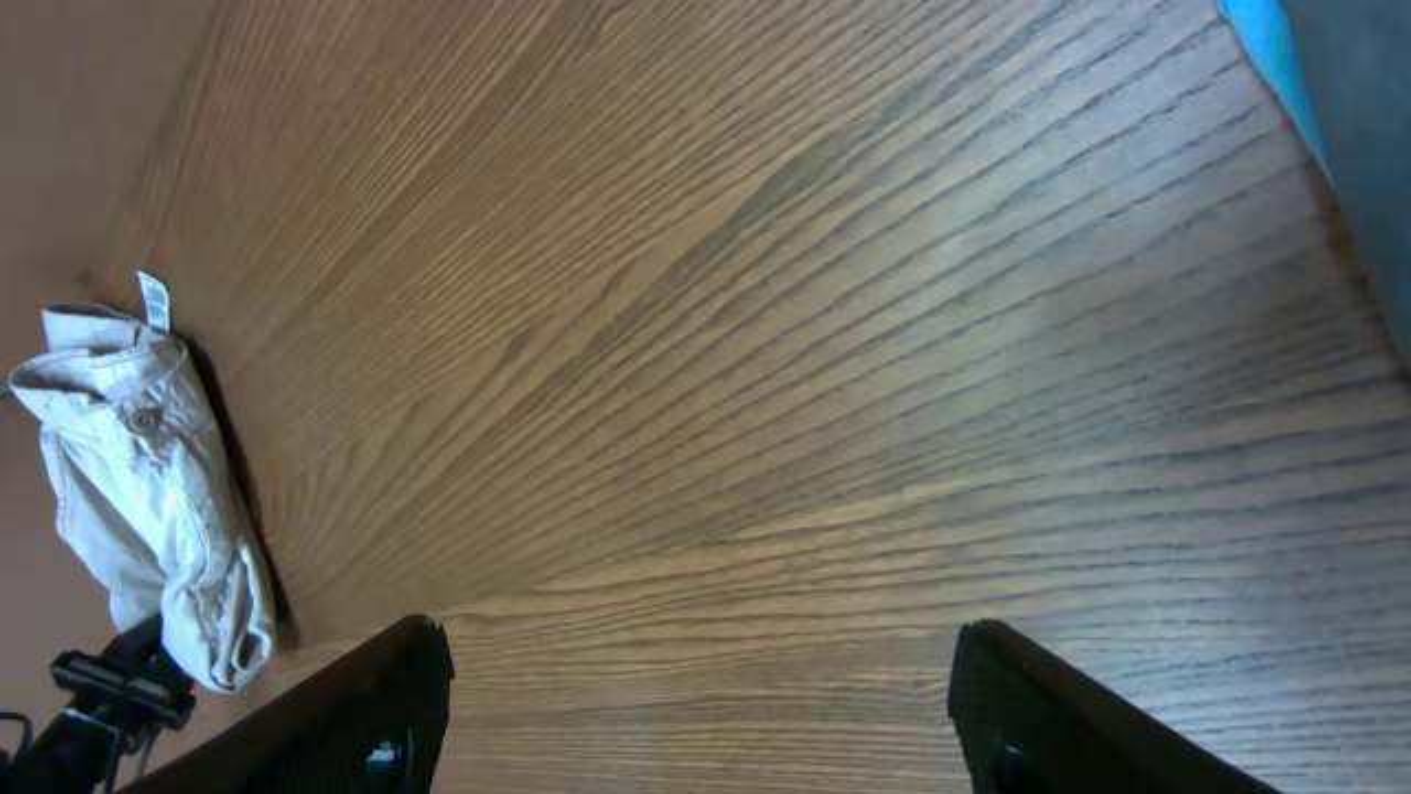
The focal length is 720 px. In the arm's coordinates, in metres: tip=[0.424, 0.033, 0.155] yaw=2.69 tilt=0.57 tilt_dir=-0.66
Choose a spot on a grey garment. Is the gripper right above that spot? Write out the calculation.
Grey garment: at (1374, 190)
Spot straight below the gripper: (974, 370)
Gap right in the image ≈ 0.076 m
Gap up in the image ≈ 0.058 m
Image right, in the arm's axes = (cos(yaw), sin(yaw)) = (cos(2.69), sin(2.69)) = (-0.900, 0.436)
Image up, in the arm's axes = (-sin(yaw), cos(yaw)) = (-0.436, -0.900)
Move = gap right × image right + gap up × image up = 0.076 × (-0.900, 0.436) + 0.058 × (-0.436, -0.900) = (-0.094, -0.019) m
Target = tip + move = (0.424, 0.033) + (-0.094, -0.019) = (0.330, 0.014) m
Length of the move = √((-0.094)² + (-0.019)²) = 0.096 m
Lined up (within 0.02 m)? 0.096 ≥ 0.02, so no
